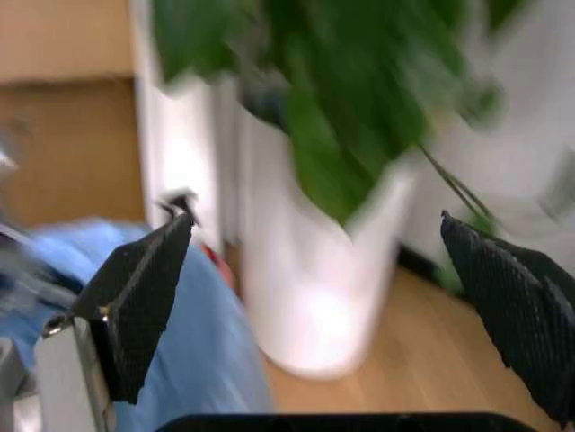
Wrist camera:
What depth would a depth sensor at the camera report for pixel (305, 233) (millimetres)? 538
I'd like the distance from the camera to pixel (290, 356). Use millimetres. 671
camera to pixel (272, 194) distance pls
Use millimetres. 519
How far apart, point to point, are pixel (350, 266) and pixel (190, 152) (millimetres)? 471
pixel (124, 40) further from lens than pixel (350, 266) Yes
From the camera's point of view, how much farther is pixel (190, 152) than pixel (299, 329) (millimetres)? 118
